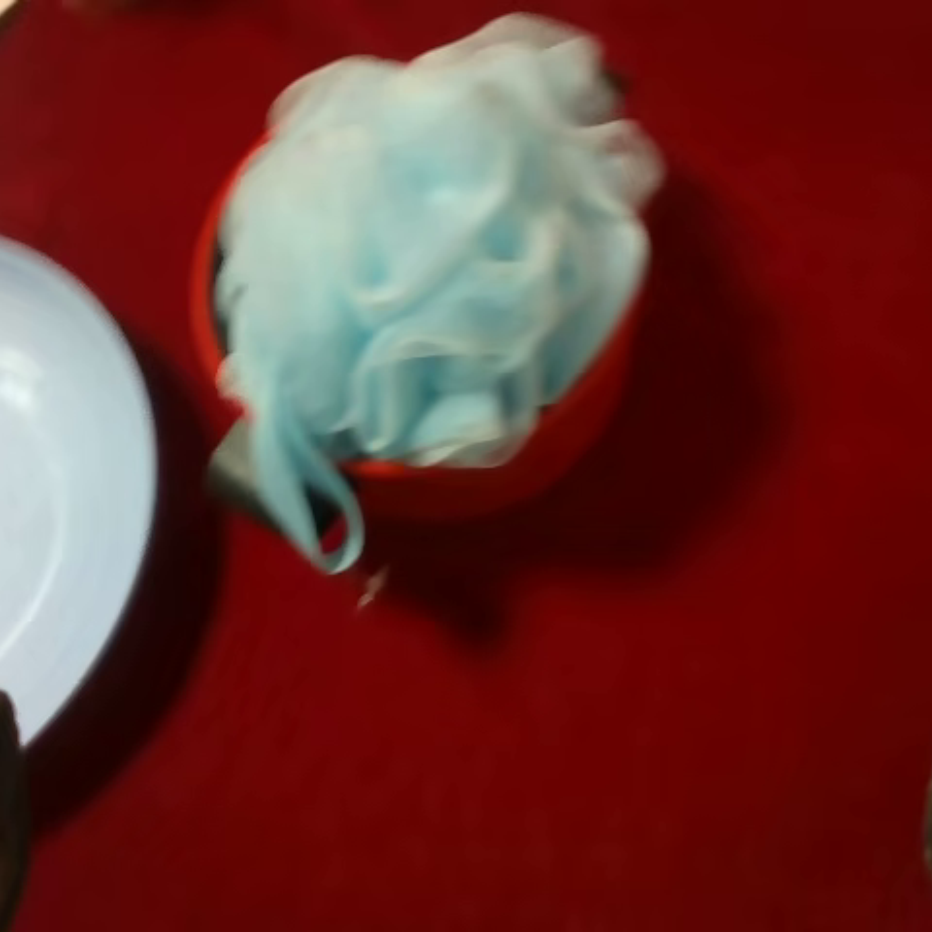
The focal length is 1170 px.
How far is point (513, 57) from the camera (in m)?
0.339
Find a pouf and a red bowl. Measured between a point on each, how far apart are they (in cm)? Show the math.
Pouf: at (437, 251), depth ≈ 31.5 cm
Red bowl: at (589, 406), depth ≈ 36.9 cm
Gap in the image plane ≈ 6.2 cm
Depth gap = 36.9 - 31.5 = 5.4 cm
Distance = √(gap in the image plane² + depth gap²) = √(6.2² + 5.4²) = 8.2 cm
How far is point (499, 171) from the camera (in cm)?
31.6
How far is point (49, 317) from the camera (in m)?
0.448
